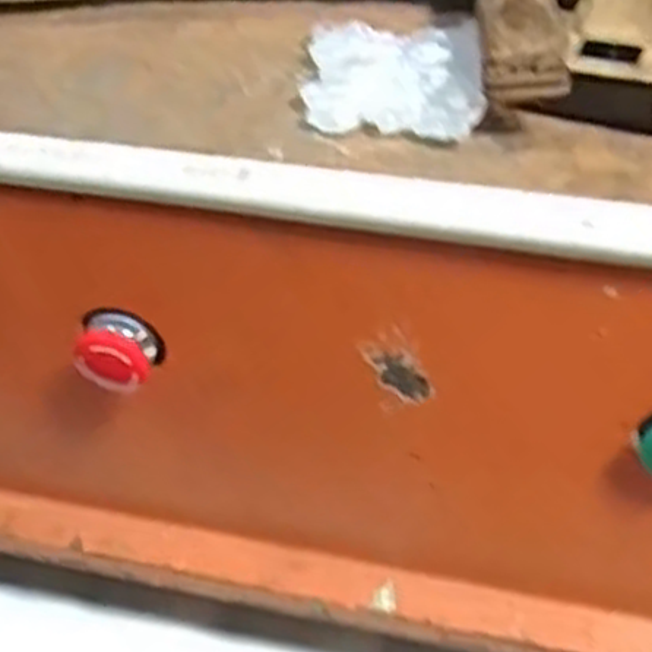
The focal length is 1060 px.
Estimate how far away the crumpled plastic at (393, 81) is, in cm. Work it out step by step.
Endpoints: (298, 88), (483, 86)
Actual span: about 8.0 cm
Apparent span = sqrt((483 - 298)^2 + (88 - 86)^2) = 185 px
Distance from the camera = focal length * actual span / apparent span = 1060 * 8.0 / 185 = 45.8 cm
